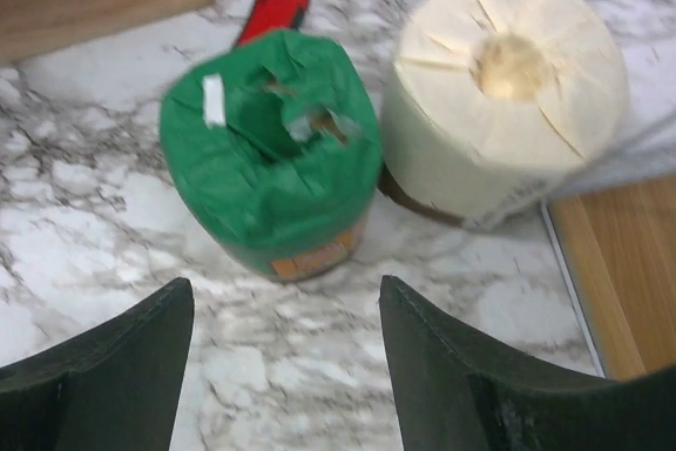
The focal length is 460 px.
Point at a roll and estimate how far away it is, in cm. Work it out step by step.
Pixel: (507, 92)
Edge pixels: (426, 0), (558, 185)
Size in the image = sqrt((558 - 426)^2 + (185 - 0)^2) = 227 px
Real size: about 11.4 cm
Depth = focal length * real size / size in the image = 460 * 11.4 / 227 = 23.1 cm
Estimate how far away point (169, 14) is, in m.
0.368
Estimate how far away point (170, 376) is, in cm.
12.2
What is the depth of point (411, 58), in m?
0.225
